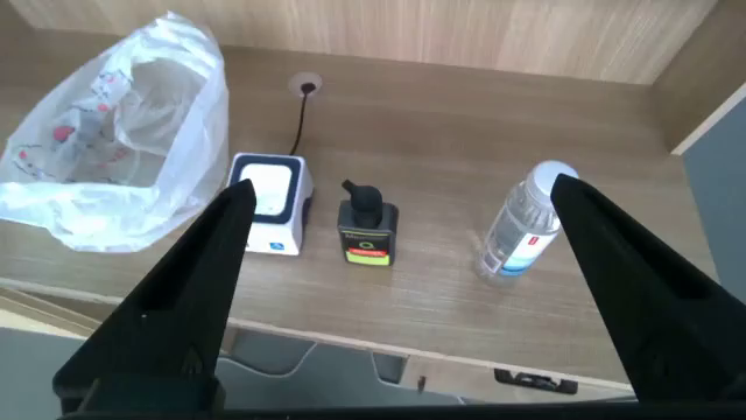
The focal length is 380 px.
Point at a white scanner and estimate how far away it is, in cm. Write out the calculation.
Position in the image: (278, 174)
Opposite edges: (267, 252), (272, 155)
Span in the image = sqrt((272 - 267)^2 + (252 - 155)^2) = 97 px
Actual span: about 12.1 cm
Distance = focal length * actual span / span in the image = 380 * 12.1 / 97 = 47.4 cm
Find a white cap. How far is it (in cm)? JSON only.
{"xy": [540, 182], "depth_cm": 30.8}
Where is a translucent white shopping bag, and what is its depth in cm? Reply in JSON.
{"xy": [114, 161], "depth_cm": 53.5}
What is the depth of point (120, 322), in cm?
7.2
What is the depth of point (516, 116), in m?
0.575
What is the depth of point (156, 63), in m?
0.518
